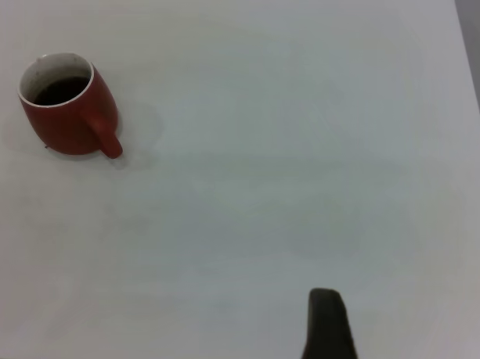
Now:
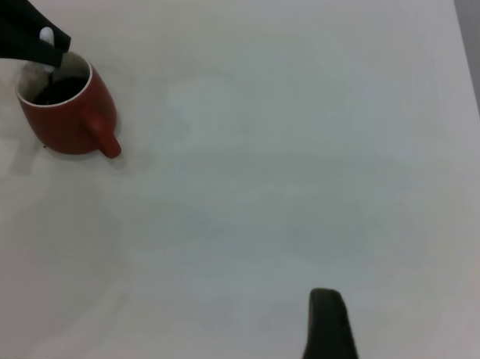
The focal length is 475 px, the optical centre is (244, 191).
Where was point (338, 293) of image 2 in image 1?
[337, 293]
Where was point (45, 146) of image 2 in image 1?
[46, 146]
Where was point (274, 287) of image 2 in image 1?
[274, 287]
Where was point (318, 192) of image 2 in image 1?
[318, 193]
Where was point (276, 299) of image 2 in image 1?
[276, 300]
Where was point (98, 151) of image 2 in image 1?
[99, 151]
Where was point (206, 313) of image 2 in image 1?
[206, 313]
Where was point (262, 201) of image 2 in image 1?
[263, 201]
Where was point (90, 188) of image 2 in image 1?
[91, 188]
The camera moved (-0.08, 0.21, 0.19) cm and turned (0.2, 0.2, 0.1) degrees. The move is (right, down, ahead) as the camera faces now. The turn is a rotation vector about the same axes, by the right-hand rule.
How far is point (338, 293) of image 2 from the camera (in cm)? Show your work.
In image 1: (337, 293)
Lens distortion: small
Without the rotation = (337, 293) rotated by (-0.2, -0.2, -0.1) degrees = (336, 295)
Parallax in x = 336 − 338 = -2 px, too small to triangulate
Depth by eye ≈ 47.8 cm
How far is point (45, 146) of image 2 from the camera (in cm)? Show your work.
In image 1: (46, 146)
Lens distortion: small
Without the rotation = (46, 146) rotated by (-0.2, -0.2, -0.1) degrees = (44, 148)
Parallax in y = 148 − 146 = 2 px, too small to triangulate
Depth by eye ≈ 55.8 cm
